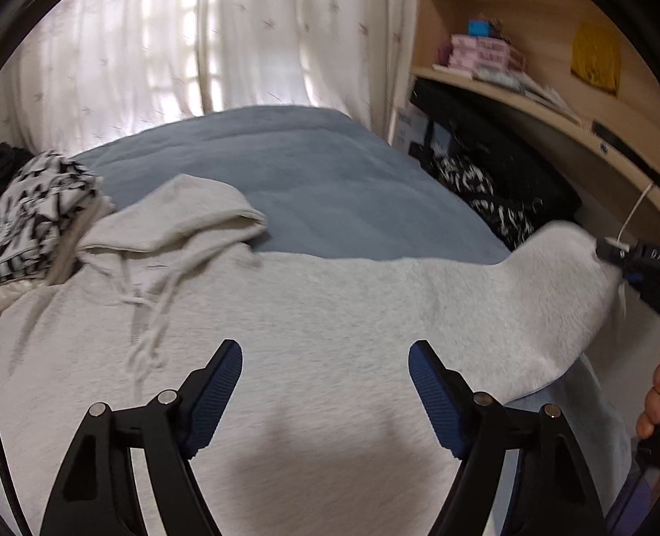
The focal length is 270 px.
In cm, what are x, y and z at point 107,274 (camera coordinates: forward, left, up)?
(24.7, 27.7, -0.6)

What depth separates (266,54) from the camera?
821mm

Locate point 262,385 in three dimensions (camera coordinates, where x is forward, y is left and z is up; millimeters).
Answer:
(192, 53, -93)

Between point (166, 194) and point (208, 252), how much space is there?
174mm

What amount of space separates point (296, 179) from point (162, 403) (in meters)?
0.436

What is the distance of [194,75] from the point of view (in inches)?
31.98

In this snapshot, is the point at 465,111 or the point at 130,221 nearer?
the point at 130,221

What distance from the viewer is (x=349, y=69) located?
0.878m

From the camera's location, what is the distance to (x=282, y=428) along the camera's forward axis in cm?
16.6

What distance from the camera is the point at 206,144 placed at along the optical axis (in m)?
0.577

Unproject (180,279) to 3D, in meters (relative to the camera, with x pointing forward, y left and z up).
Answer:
(0.264, 0.166, -0.012)

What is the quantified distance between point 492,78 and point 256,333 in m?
0.898

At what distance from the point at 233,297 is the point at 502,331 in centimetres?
28.2

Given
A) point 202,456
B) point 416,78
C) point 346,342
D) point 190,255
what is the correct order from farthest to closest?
point 416,78
point 190,255
point 346,342
point 202,456

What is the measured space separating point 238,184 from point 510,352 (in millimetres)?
468

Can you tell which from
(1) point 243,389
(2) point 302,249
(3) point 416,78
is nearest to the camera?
(1) point 243,389

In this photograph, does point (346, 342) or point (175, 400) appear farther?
point (346, 342)

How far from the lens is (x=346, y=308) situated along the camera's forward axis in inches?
9.79

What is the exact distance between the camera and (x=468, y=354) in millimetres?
215

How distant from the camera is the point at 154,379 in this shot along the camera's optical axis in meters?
0.179

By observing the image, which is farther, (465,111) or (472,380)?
(465,111)

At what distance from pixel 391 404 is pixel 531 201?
712 millimetres

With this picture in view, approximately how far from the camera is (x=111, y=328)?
206mm
